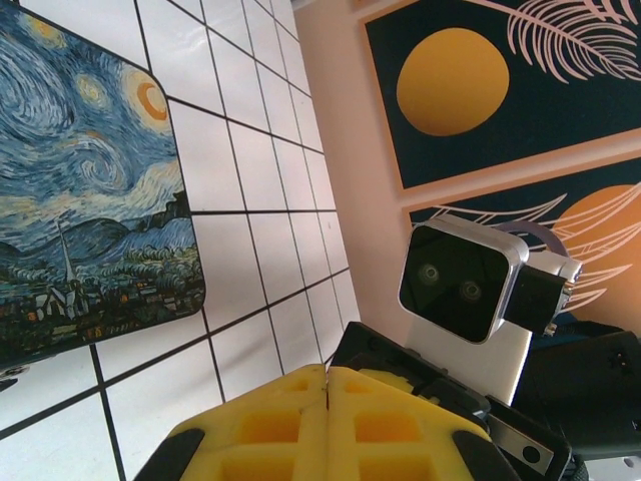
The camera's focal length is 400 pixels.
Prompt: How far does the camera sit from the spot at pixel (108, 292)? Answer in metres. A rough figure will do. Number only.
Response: 0.15

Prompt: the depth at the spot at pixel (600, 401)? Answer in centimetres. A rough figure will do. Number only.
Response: 19

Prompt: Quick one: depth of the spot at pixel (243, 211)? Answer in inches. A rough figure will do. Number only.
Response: 16

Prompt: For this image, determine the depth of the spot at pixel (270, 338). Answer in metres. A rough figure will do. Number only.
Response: 0.40

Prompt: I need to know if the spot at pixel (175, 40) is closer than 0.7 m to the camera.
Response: yes

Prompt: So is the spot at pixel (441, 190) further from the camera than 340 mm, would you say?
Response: yes

